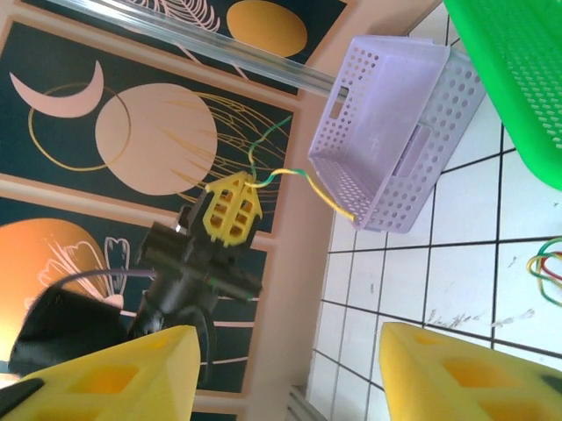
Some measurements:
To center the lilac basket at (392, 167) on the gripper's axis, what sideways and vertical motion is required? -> right 5.3 inches; down 2.7 inches
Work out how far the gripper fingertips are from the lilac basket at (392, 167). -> 14.9 inches
